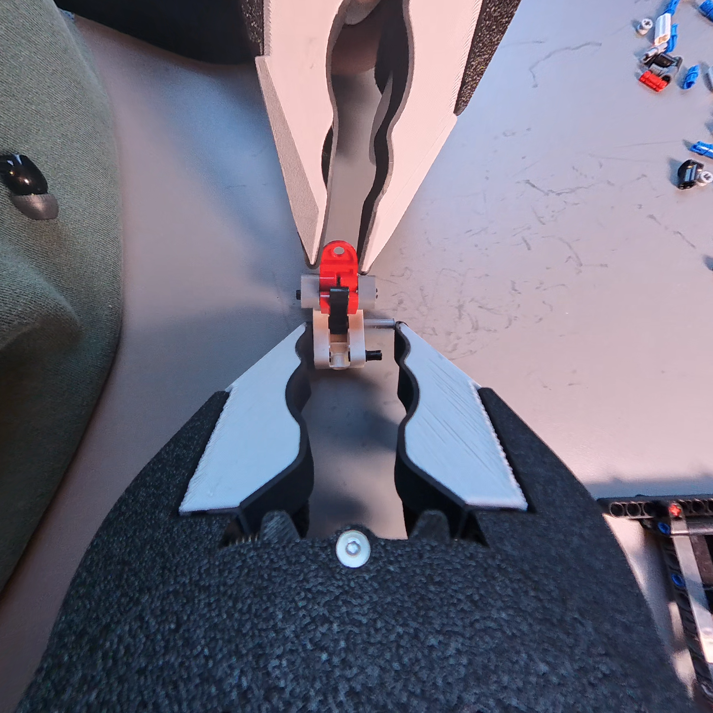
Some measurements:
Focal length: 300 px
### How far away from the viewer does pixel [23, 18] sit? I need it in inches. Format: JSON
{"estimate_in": 5}

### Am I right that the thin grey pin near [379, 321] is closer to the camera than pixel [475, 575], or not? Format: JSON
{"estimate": false}

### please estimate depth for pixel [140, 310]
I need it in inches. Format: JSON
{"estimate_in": 6}

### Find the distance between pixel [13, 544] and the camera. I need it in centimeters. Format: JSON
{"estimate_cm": 12}

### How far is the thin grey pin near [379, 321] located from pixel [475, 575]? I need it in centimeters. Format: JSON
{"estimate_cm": 12}

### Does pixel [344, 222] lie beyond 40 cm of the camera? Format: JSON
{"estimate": false}

